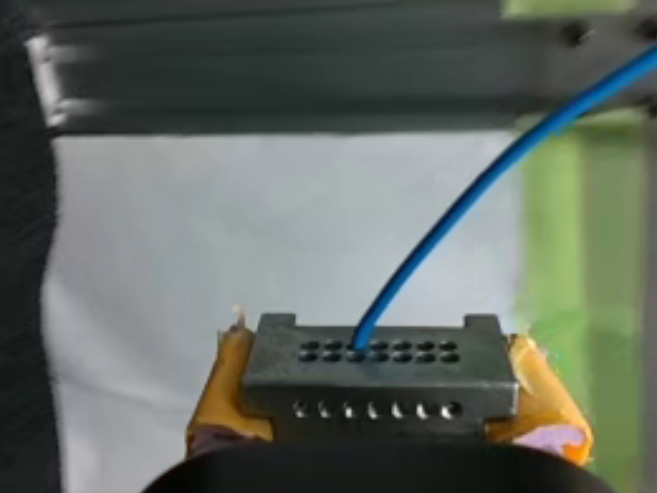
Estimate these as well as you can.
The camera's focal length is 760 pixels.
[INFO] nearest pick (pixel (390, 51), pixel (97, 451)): pixel (390, 51)
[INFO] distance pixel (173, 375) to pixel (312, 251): 14.5 centimetres
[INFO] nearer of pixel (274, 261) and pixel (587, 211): pixel (587, 211)
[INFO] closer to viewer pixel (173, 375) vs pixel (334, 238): pixel (334, 238)
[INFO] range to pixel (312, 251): 39.8 centimetres
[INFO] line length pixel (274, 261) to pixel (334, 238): 4.2 centimetres
